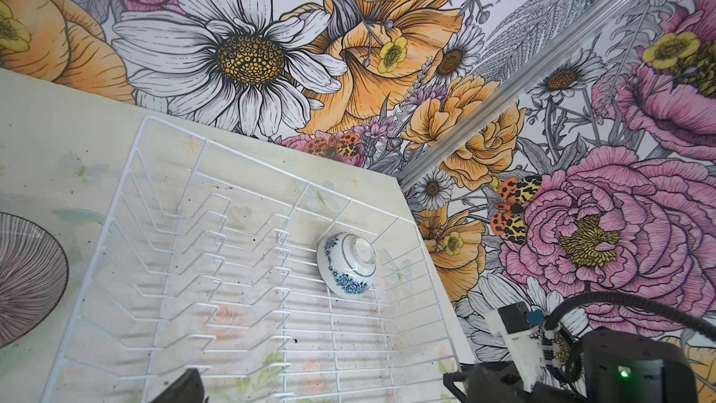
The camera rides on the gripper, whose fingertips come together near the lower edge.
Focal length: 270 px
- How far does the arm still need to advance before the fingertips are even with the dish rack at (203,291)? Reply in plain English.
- Ignoring sideways offset, the dish rack at (203,291) is ahead of the fingertips along the tool axis by 220 millimeters.
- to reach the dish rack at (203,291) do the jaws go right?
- no
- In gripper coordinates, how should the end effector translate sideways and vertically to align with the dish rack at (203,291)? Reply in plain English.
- To line the gripper up with the dish rack at (203,291) in its own frame, it should move 168 millimeters left and 133 millimeters down.
